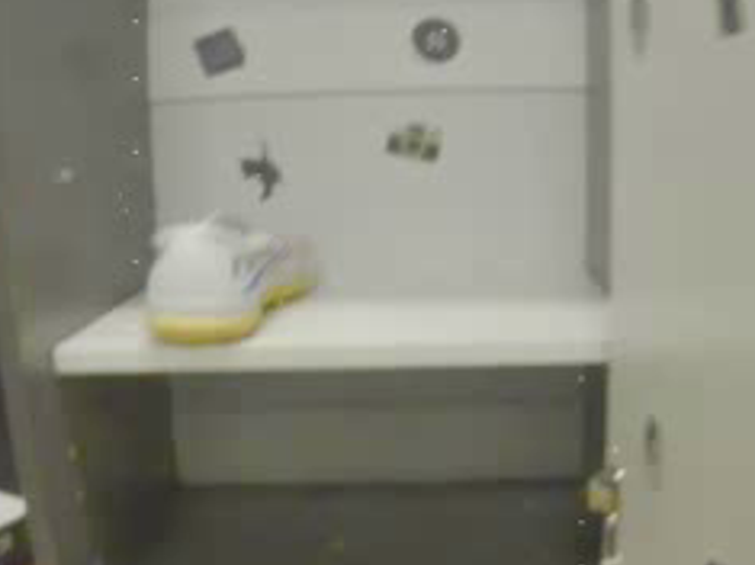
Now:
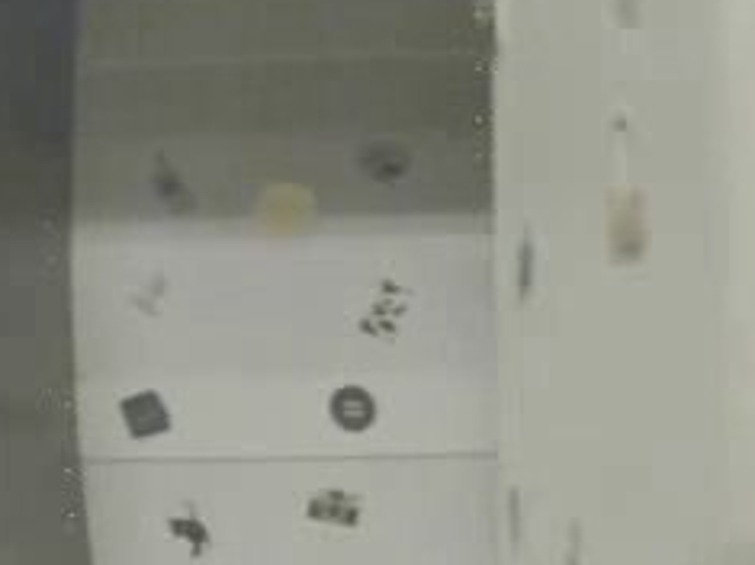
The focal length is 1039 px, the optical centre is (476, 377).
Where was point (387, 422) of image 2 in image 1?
[470, 53]
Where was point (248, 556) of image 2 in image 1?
[321, 193]
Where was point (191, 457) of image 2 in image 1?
[265, 92]
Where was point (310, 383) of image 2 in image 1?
[391, 17]
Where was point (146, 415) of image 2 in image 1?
[220, 53]
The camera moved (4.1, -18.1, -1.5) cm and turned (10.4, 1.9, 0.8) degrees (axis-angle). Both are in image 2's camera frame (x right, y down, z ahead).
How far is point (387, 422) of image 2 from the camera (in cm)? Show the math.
Match in image 1: (470, 53)
Lens distortion: too large to triangulate
Depth by eye ~ 83.4 cm
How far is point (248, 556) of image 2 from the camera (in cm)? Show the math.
Match in image 1: (321, 193)
Lens distortion: too large to triangulate
Depth by eye ~ 83.1 cm
